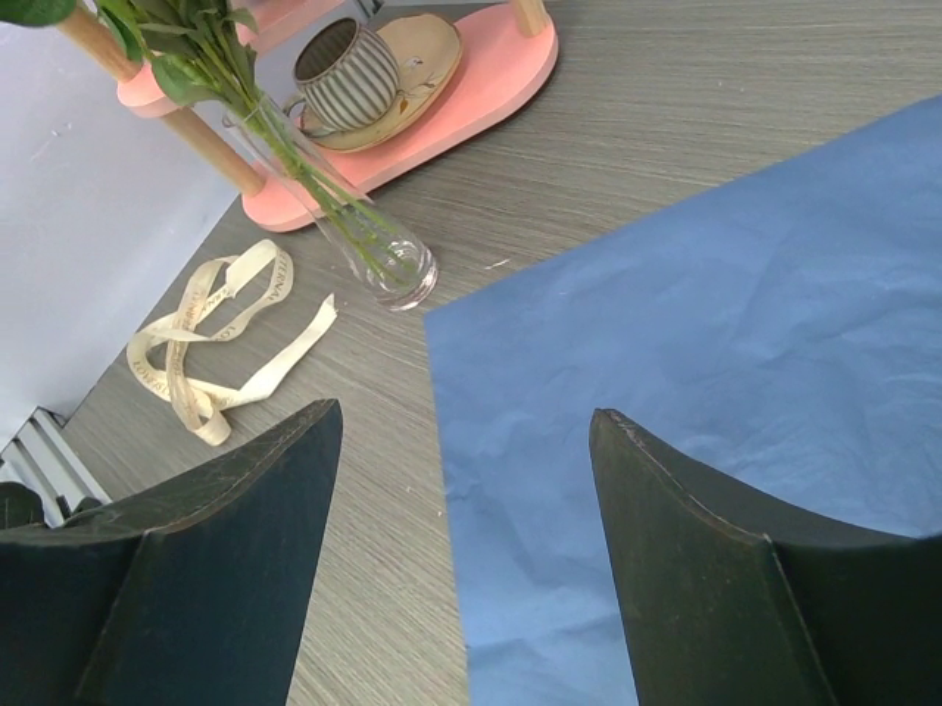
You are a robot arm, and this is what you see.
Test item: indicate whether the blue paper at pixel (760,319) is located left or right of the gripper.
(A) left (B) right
B

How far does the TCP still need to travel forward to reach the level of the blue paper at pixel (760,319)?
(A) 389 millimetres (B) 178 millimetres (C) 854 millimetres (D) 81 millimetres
B

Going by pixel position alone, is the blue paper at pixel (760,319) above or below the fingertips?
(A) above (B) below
A

